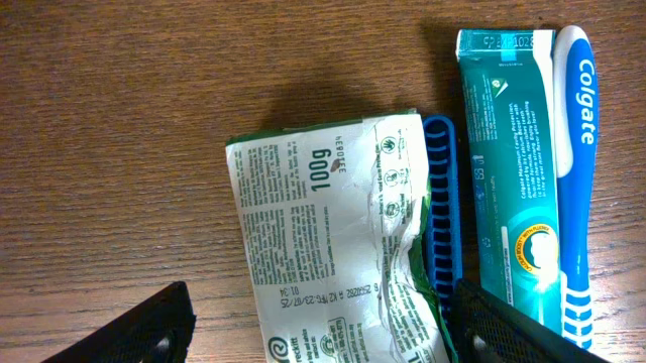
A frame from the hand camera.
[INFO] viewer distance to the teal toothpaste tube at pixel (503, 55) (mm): 104
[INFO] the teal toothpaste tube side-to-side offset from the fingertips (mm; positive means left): -58
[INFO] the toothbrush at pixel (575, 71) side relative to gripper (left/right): right
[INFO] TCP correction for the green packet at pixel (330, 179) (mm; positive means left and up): [-3, 35]
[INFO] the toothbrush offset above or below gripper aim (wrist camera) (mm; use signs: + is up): 59
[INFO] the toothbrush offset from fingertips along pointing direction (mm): 37
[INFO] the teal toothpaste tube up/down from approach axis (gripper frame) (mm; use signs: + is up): 63
